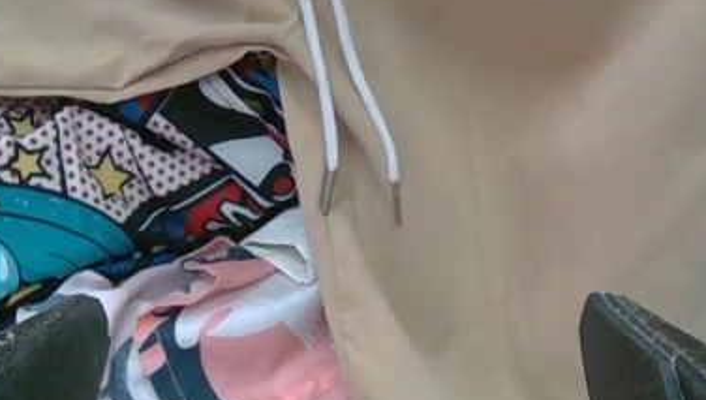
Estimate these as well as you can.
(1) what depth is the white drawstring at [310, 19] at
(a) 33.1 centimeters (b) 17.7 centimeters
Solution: a
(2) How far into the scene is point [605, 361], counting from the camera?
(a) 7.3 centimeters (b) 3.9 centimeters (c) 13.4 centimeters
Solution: c
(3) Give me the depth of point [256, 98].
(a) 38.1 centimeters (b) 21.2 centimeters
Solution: a
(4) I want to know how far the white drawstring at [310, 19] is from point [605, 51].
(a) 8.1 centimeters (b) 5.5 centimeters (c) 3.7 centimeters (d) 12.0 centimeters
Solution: d
